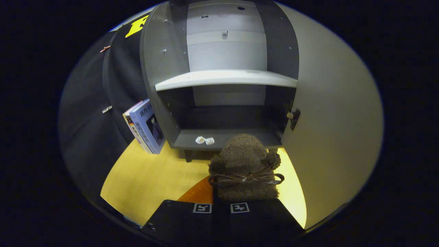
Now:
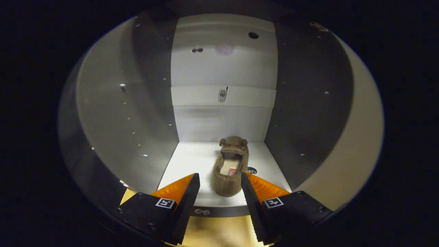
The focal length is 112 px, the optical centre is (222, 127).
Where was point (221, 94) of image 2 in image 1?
[223, 35]
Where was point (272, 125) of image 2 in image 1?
[268, 56]
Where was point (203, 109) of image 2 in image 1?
[211, 46]
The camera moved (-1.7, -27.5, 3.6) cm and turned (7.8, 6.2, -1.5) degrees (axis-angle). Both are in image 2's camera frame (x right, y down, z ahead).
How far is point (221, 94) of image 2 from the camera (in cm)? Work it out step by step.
Match in image 1: (223, 35)
Lens distortion: too large to triangulate
Depth by eye: about 33.4 cm
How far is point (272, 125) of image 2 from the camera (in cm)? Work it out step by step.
Match in image 1: (268, 56)
Lens distortion: too large to triangulate
Depth by eye: about 36.6 cm
